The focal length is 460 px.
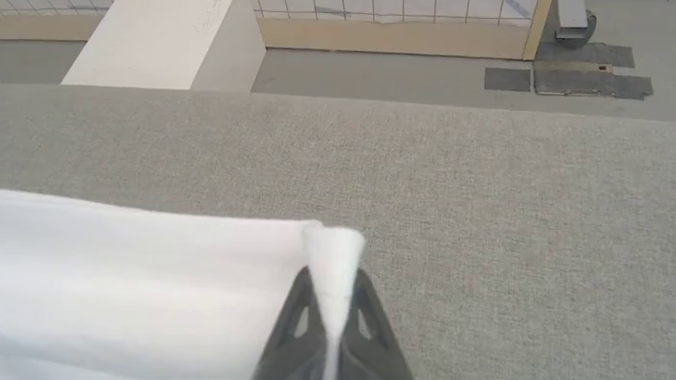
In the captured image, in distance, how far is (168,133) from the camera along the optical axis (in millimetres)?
303

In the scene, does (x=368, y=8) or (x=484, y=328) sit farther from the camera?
(x=368, y=8)

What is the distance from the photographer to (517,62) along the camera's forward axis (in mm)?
784

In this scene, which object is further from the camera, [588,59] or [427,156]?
[588,59]

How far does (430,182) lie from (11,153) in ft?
0.915

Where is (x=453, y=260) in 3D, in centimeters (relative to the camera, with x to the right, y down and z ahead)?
(5.6, 3.4, 22.3)

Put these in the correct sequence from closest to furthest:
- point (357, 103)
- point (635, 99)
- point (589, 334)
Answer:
point (589, 334)
point (357, 103)
point (635, 99)

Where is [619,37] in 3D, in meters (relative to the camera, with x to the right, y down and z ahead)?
(0.457, -0.246, 0.782)

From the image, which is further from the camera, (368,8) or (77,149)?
(368,8)

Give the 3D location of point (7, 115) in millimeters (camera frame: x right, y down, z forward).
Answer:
(-248, -56, 336)

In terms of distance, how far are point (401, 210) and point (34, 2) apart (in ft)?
3.305

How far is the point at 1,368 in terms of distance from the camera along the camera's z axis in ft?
0.674

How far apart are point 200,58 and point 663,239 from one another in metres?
0.619

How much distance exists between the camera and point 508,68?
2.557 feet

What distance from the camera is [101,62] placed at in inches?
28.07

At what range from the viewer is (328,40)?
841mm

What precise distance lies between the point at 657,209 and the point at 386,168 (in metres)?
0.136

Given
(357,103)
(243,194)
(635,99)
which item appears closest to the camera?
(243,194)

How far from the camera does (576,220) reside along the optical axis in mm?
230

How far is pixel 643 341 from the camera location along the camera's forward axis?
0.625ft

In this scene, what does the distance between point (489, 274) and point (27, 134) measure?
0.319 metres

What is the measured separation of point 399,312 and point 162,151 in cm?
18.2

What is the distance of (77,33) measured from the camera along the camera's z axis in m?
0.967
